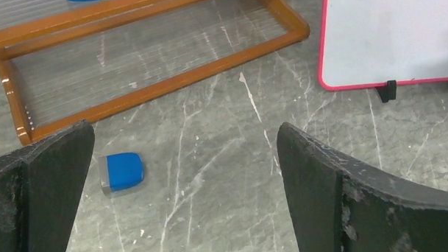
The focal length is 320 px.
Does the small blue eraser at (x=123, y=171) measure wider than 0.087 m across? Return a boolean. False
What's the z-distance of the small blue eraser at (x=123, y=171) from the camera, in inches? 15.6 in.
